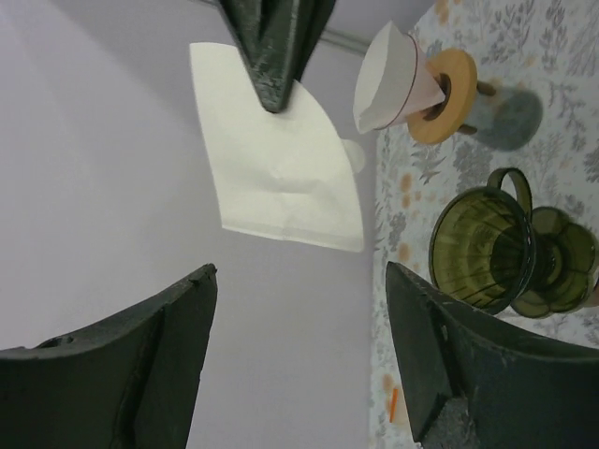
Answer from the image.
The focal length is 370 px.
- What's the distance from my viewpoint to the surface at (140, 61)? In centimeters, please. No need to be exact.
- Its depth is about 74 cm.
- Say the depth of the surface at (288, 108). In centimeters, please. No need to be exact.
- The depth is 19 cm.
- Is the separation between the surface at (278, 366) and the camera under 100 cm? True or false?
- true
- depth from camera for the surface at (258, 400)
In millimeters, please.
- 702 mm.
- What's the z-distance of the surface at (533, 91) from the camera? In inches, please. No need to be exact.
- 20 in, roughly.
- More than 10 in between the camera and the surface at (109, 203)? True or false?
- true
